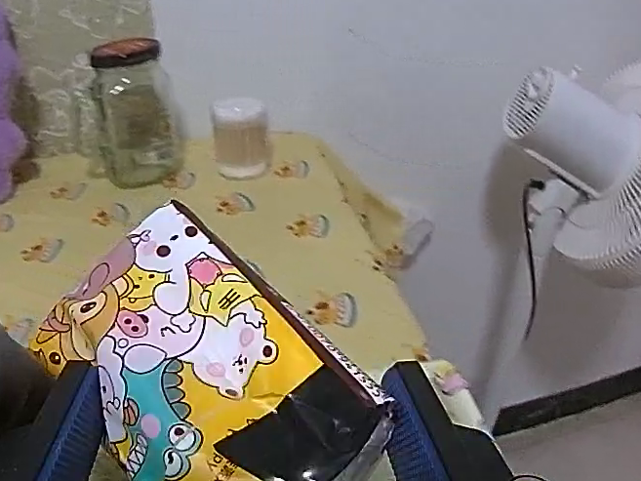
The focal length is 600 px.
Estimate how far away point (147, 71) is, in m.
0.56
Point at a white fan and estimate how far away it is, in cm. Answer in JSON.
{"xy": [639, 156], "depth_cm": 56.7}
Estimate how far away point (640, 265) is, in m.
0.55
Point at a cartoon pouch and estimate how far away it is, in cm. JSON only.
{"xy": [244, 425], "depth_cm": 10.1}
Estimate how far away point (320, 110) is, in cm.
72.3
